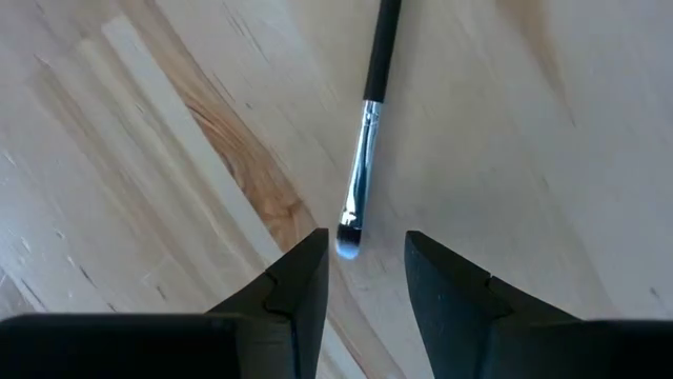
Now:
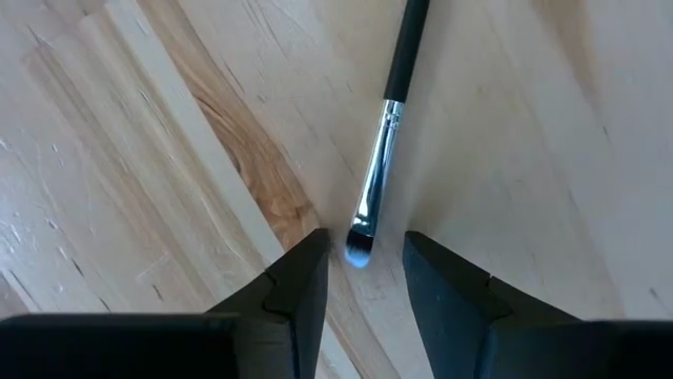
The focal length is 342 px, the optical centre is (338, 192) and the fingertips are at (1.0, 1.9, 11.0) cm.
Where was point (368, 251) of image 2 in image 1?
[357, 243]
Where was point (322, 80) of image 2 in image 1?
[305, 86]
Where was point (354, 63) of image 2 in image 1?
[334, 68]
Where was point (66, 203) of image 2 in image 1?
[73, 214]
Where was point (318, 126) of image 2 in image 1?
[304, 129]
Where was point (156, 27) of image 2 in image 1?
[150, 48]
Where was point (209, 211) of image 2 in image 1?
[207, 212]
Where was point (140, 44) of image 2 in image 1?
[136, 63]
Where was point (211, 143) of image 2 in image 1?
[206, 151]
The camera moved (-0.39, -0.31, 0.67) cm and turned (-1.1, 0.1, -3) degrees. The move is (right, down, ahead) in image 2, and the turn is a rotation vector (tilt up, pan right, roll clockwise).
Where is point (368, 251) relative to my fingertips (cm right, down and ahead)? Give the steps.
In image 1: (357, 243)
Lens distortion: small
Corrected for the turn = (357, 243) rotated by (1.1, -0.1, 3) degrees = (354, 237)
Shift in x = 354 - 368 = -14 px
Pixels from centre = 354 - 338 = 16 px
Depth = (focal length * move right - pixels from centre * move ahead) / shift = (342 * (-0.39) - 16 * 0.67) / (-14) = (-133.38 - 10.72) / (-14) = -144.1 / (-14) = 10.3 cm
Right of the camera = (x - centre x) * depth / focal length = (368 - 338) * 10.3 / 342 = 0.9 cm
Down from the camera = (y - centre y) * depth / focal length = (251 - 192) * 10.3 / 342 = 1.8 cm
From the fingertips = (right, down, depth) - fingertips = (0.9, 1.8, 10.3) - (1.0, 1.9, 11.0) = (-0.1, -0.1, -0.7) cm
Between the fingers? yes
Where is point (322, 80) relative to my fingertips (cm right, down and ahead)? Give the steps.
In image 1: (305, 86)
Lens distortion: small
Corrected for the turn = (305, 86) rotated by (1.1, -0.1, 3) degrees = (310, 77)
Shift in x = 310 - 322 = -12 px
Pixels from centre = 310 - 338 = -28 px
Depth = (focal length * move right - pixels from centre * move ahead) / shift = (342 * (-0.39) - (-28) * 0.67) / (-12) = (-133.38 - (-18.76)) / (-12) = -114.62 / (-12) = 9.6 cm
Right of the camera = (x - centre x) * depth / focal length = (322 - 338) * 9.6 / 342 = -0.4 cm
Down from the camera = (y - centre y) * depth / focal length = (80 - 192) * 9.6 / 342 = -3.1 cm
From the fingertips = (right, down, depth) - fingertips = (-0.4, -3.1, 9.6) - (1.0, 1.9, 11.0) = (-1.4, -5.0, -1.4) cm
Between the fingers? no
